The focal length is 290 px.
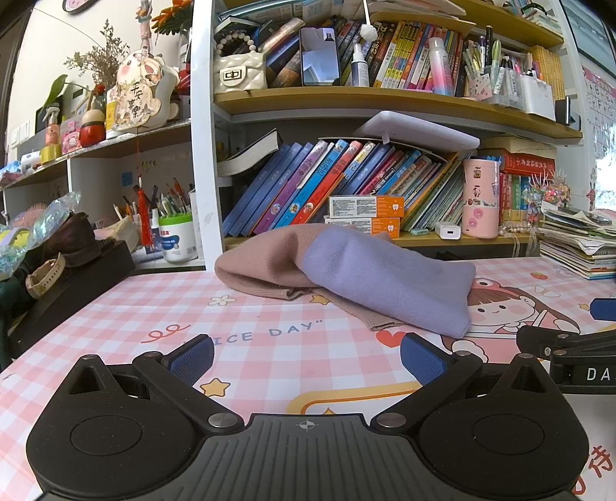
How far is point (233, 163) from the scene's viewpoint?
0.507 meters

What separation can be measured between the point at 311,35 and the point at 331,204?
35.8cm

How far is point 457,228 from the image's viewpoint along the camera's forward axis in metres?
0.507

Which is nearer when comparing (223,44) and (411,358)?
(411,358)

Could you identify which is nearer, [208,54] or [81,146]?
[208,54]

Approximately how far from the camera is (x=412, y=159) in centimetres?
54.3

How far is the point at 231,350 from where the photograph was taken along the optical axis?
0.272 meters

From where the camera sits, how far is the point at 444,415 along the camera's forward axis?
0.186ft

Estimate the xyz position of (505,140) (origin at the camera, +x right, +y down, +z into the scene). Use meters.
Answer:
(0.490, -0.314, 0.540)

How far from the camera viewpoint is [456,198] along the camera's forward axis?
56.3cm

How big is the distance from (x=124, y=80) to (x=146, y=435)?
2.123 feet

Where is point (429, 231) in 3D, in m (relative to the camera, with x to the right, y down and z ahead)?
(0.259, -0.076, 0.575)

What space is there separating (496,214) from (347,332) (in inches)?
17.43

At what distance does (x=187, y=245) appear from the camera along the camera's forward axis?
0.575 meters

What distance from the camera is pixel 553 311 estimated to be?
279 millimetres

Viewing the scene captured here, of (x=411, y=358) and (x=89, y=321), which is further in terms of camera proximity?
(x=89, y=321)

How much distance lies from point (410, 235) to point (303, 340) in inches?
14.33

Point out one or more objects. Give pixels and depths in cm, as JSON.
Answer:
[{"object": "pink checked table mat", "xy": [154, 308], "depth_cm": 36.5}, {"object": "pink tumbler", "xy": [481, 200], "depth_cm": 49.5}, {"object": "dusty-pink garment", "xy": [262, 270], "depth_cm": 36.8}, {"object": "lilac garment", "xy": [385, 281], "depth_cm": 30.4}, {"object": "crowded bookshelf", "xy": [347, 96], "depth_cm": 46.8}]
